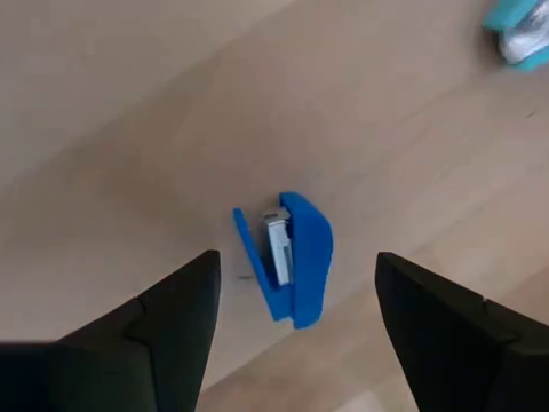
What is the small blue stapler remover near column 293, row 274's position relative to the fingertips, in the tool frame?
left: 3 millimeters; down: 2 millimeters; back: 0 millimeters
